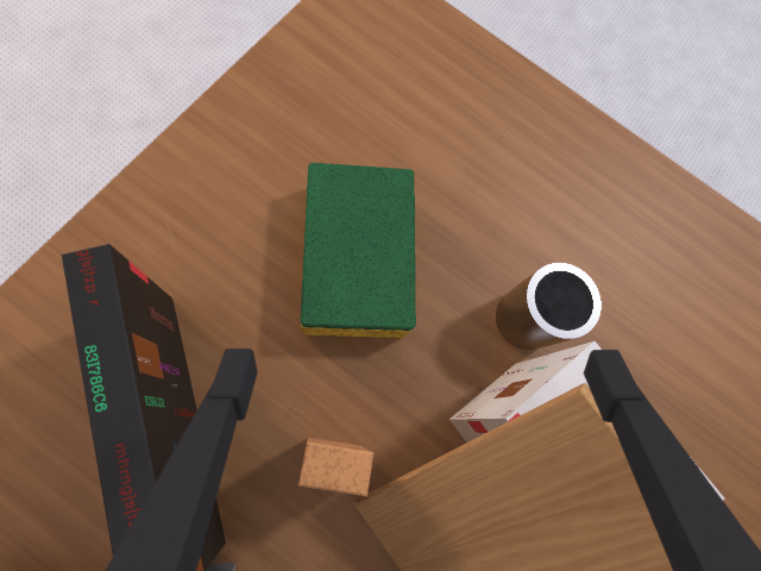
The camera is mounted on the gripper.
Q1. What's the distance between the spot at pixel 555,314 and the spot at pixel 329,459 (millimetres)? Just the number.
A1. 160

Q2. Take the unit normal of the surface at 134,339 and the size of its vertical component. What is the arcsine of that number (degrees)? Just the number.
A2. 0

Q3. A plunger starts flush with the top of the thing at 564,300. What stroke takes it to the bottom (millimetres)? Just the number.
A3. 46

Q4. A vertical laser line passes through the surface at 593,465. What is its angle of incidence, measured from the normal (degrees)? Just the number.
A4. 54

